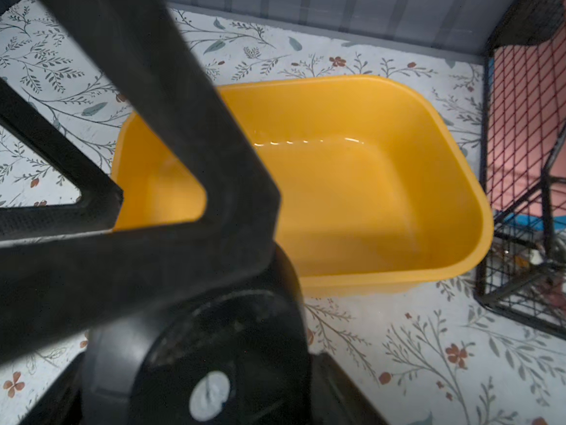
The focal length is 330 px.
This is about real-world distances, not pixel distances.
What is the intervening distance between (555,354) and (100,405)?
29.8cm

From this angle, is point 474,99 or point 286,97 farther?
point 474,99

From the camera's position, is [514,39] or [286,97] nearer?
[286,97]

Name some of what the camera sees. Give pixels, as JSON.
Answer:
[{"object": "black mouse", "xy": [208, 332]}]

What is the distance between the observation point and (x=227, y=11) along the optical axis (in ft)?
1.507

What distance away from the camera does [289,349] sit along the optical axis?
0.261ft

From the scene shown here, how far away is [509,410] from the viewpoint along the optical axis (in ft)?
0.816

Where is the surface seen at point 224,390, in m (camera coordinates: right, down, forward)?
(-0.013, 0.035, 0.071)

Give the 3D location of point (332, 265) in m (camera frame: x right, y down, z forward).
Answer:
(0.034, 0.037, 0.273)

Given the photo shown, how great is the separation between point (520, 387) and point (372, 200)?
141 mm

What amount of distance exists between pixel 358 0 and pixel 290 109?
0.675 ft

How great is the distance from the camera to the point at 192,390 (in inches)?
2.61

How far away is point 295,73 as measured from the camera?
0.392m

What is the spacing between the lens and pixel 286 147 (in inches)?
12.94

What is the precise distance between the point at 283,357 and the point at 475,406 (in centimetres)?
21.7

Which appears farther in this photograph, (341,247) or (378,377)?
(341,247)

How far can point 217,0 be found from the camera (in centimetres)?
44.9

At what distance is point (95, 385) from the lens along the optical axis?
60 mm
